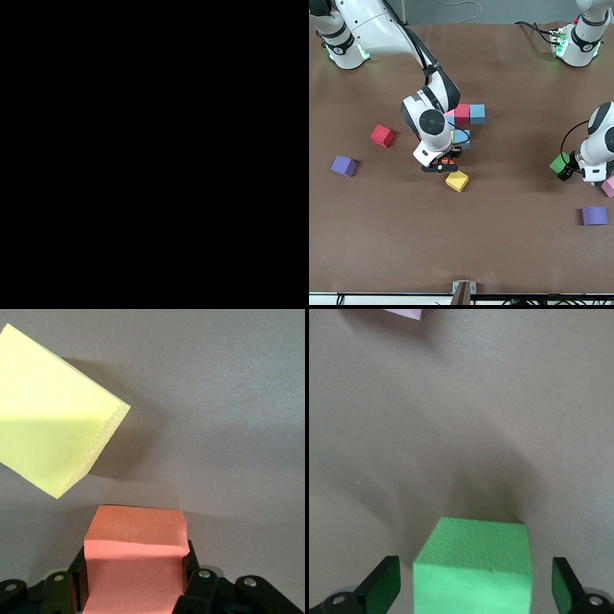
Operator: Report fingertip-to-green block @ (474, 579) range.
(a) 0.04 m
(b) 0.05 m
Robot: a
